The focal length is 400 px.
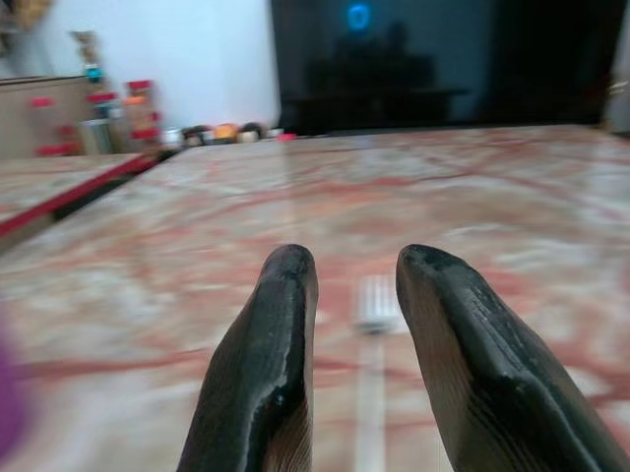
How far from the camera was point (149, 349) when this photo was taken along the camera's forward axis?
0.282 meters

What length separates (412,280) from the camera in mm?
90

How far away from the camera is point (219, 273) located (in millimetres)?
374

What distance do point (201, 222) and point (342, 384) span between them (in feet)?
1.063

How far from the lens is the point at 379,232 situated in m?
0.424

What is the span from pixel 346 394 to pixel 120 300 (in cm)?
22.3

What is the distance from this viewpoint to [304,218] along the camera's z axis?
477 millimetres

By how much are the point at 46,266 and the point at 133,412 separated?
0.274 metres

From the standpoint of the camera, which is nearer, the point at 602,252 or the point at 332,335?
the point at 332,335

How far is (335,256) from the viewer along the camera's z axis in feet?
1.259

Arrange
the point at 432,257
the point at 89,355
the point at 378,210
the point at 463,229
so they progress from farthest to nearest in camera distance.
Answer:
1. the point at 378,210
2. the point at 463,229
3. the point at 89,355
4. the point at 432,257

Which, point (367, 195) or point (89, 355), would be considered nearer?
point (89, 355)

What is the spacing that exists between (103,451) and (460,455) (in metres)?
0.209

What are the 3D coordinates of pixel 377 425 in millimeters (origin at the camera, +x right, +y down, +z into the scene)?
(32, 99, 207)

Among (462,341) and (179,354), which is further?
(179,354)

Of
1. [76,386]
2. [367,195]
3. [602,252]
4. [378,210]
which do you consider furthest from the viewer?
[367,195]

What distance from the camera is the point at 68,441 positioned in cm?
21.7

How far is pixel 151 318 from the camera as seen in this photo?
1.042 feet

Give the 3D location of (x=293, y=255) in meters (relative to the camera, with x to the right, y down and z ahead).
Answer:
(-0.005, 0.005, 0.092)

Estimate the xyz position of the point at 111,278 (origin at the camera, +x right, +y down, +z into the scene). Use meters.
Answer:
(-0.197, 0.043, 0.386)

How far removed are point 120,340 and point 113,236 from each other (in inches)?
9.04

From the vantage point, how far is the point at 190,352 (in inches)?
10.79

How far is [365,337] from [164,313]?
0.536 ft
